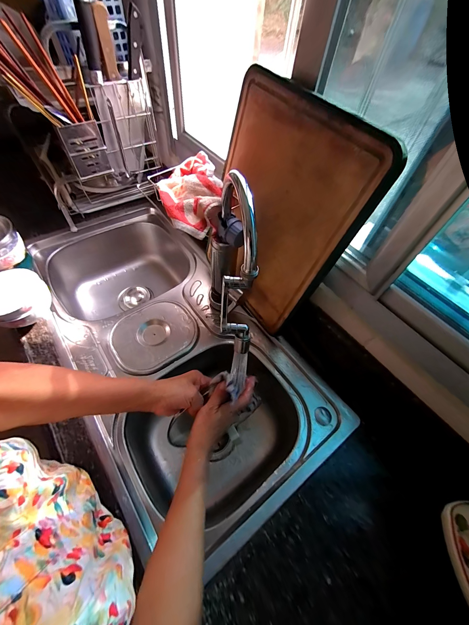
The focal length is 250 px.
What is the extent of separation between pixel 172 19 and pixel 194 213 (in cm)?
39.8

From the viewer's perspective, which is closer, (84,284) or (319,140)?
(319,140)

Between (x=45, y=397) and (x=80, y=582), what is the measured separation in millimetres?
184

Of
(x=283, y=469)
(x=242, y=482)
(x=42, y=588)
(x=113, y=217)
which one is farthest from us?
(x=113, y=217)

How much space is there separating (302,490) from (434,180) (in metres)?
0.484

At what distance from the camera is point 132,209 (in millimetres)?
823

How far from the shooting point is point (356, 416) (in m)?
0.506

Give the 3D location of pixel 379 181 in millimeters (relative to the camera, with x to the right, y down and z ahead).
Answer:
(179, -162, 313)

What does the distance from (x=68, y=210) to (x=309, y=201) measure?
669 millimetres

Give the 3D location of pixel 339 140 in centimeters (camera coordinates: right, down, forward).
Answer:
(13.8, -22.6, 33.3)

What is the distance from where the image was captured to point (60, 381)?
0.321 m

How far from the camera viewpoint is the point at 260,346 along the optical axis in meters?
0.582

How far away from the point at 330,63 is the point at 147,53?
472mm

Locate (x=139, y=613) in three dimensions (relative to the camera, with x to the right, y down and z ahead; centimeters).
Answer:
(-9.5, 30.1, 25.3)

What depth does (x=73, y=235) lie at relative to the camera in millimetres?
750

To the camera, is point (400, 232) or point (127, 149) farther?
point (127, 149)

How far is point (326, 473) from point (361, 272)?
0.352m

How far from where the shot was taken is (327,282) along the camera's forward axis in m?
0.477

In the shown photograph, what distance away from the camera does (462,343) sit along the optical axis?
353 millimetres

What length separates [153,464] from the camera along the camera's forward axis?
0.563m

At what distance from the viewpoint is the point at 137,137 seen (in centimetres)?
66.1

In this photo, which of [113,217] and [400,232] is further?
[113,217]

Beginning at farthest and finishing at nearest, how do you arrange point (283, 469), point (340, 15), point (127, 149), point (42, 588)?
point (127, 149) > point (283, 469) > point (340, 15) > point (42, 588)
